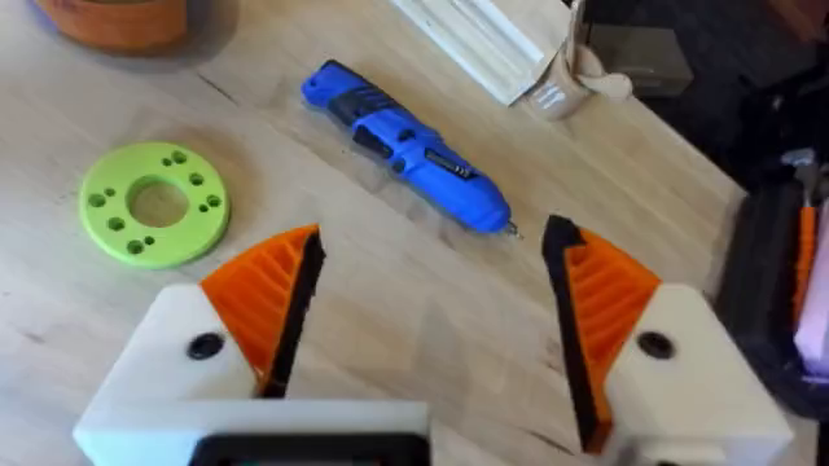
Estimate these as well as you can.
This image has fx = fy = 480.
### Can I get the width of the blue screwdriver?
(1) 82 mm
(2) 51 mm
2

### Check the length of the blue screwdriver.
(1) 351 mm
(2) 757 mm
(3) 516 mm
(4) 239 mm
4

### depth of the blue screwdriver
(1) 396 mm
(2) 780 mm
1

